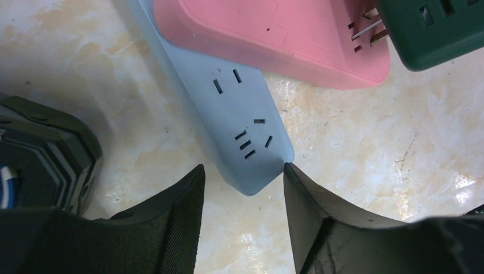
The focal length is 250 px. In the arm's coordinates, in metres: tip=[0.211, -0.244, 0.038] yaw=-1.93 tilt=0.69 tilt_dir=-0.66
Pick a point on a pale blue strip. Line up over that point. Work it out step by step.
Pale blue strip: pixel (240, 126)
Where the gripper would land: (246, 169)
Gap right in the picture ≈ -0.005 m
Gap up in the picture ≈ 0.028 m
Picture right, in the arm's axes = (cos(yaw), sin(yaw)) = (cos(-1.93), sin(-1.93)) = (-0.352, -0.936)
Picture up, in the arm's axes = (-sin(yaw), cos(yaw)) = (0.936, -0.352)
Move = gap right × picture right + gap up × picture up = -0.005 × (-0.352, -0.936) + 0.028 × (0.936, -0.352) = (0.028, -0.005) m
Target = tip + move = (0.211, -0.244) + (0.028, -0.005) = (0.239, -0.249) m
Distance to move = √(0.028² + (-0.005)²) = 0.028 m
Lined up already (within 0.02 m)? 0.028 ≥ 0.02, so no
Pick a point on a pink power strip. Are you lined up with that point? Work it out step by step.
Pink power strip: pixel (274, 40)
Where the gripper would land: (246, 169)
Gap right in the picture ≈ 0.005 m
Gap up in the picture ≈ 0.069 m
Picture right, in the arm's axes = (cos(yaw), sin(yaw)) = (cos(-1.93), sin(-1.93)) = (-0.352, -0.936)
Picture up, in the arm's axes = (-sin(yaw), cos(yaw)) = (0.936, -0.352)
Move = gap right × picture right + gap up × picture up = 0.005 × (-0.352, -0.936) + 0.069 × (0.936, -0.352) = (0.063, -0.029) m
Target = tip + move = (0.211, -0.244) + (0.063, -0.029) = (0.274, -0.273) m
Distance to move = √(0.063² + (-0.029)²) = 0.069 m
Lined up (within 0.02 m)? 0.069 ≥ 0.02, so no
